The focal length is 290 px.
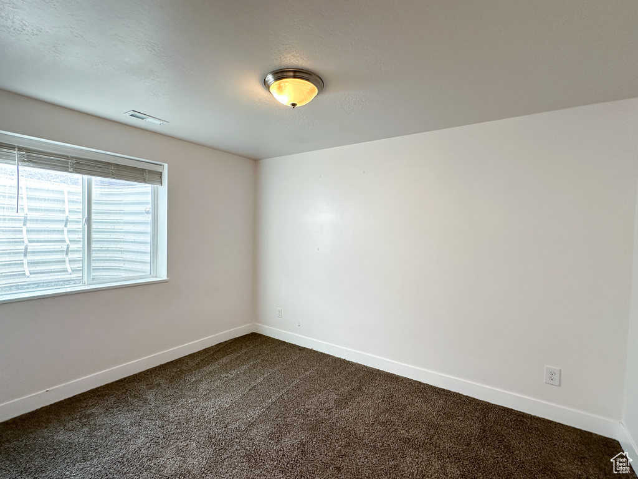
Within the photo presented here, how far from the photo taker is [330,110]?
226 centimetres

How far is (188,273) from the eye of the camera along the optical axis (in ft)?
10.7

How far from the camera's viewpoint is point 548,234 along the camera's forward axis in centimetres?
221

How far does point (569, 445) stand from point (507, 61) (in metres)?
2.40

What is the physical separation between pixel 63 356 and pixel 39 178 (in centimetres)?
146

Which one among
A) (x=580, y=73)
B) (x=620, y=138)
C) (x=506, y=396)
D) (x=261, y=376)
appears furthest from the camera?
(x=261, y=376)

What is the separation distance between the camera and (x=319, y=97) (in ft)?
6.72

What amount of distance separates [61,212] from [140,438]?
75.8 inches

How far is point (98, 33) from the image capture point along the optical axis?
1408 millimetres

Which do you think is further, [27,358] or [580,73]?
[27,358]

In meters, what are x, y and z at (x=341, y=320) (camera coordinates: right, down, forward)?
(0.25, 0.91, 3.26)

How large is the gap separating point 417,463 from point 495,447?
566mm

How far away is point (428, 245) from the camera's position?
2707mm

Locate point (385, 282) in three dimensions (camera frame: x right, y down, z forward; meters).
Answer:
(0.67, 0.43, 2.96)

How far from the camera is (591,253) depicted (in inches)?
81.4

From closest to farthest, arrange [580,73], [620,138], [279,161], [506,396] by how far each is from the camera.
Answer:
1. [580,73]
2. [620,138]
3. [506,396]
4. [279,161]

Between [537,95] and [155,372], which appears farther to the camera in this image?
[155,372]

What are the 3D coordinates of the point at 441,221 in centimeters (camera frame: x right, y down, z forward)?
(111, -16, 264)

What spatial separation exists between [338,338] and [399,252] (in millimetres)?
1213

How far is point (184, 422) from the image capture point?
2.09 metres

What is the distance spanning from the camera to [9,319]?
2.12 metres

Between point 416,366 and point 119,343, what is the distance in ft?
9.12

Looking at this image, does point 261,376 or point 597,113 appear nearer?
point 597,113
